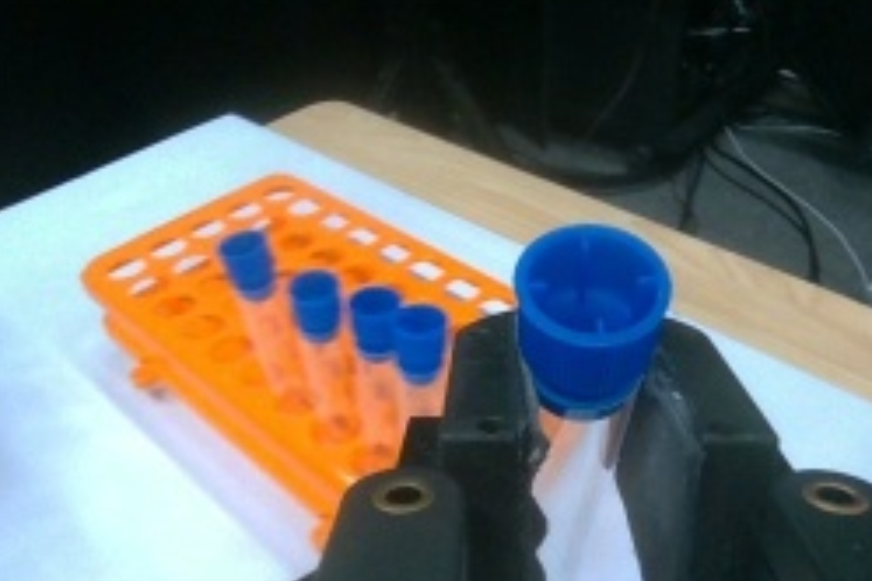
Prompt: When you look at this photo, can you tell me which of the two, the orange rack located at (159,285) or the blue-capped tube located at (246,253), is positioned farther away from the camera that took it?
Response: It's the orange rack.

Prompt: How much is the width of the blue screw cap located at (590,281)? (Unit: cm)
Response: 1.3 cm wide.

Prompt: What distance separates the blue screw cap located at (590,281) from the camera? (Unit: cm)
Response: Looks like 7.4 cm.

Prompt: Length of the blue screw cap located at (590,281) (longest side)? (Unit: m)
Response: Somewhere around 0.020 m.

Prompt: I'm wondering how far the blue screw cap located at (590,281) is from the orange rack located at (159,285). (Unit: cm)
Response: Approximately 32.2 cm.

